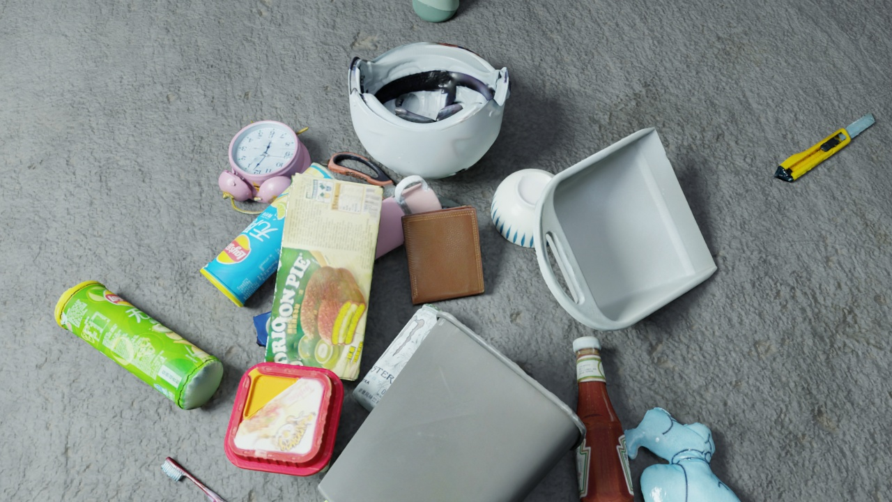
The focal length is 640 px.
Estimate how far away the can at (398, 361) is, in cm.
79.5
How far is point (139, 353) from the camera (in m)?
0.764
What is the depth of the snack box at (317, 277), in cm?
79.0
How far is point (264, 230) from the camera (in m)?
0.830
